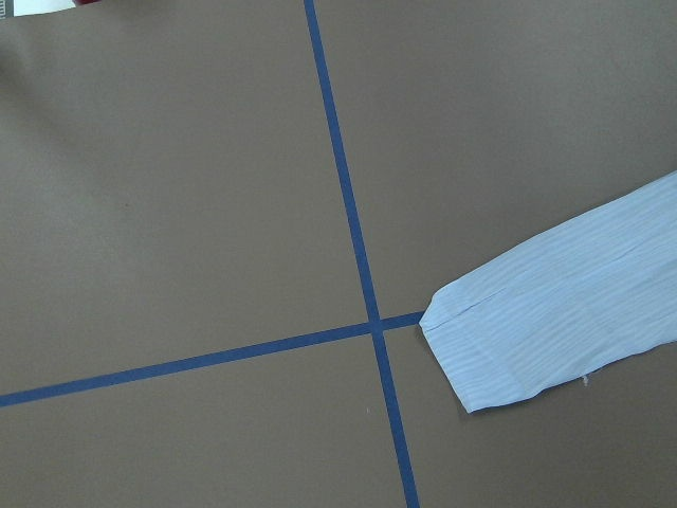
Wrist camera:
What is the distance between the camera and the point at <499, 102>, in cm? about 47.5 centimeters
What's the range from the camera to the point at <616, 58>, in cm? about 47.8 centimeters
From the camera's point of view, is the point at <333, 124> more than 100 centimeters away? no
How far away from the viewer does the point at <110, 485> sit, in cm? about 41.5 centimeters
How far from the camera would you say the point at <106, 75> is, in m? about 0.510 meters
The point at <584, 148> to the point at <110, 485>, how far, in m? about 0.517 meters
